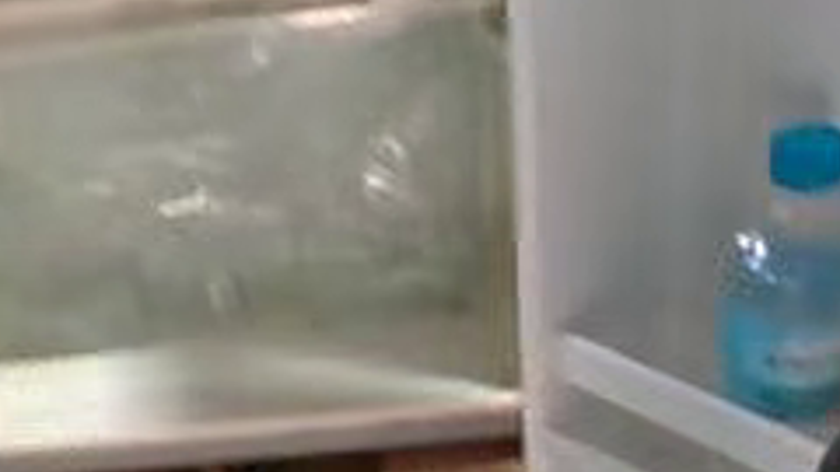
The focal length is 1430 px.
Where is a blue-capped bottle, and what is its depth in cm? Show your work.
Pixel: (799, 267)
Edges: (771, 418), (830, 123)
Size in pixels = sqrt((830 - 771)^2 + (418 - 123)^2) = 301 px
Physical size: about 12.3 cm
Depth = focal length * physical size / size in pixels = 1430 * 12.3 / 301 = 58.4 cm
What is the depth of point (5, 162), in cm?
86.1
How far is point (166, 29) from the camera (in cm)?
79.7
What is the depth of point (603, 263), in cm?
64.7
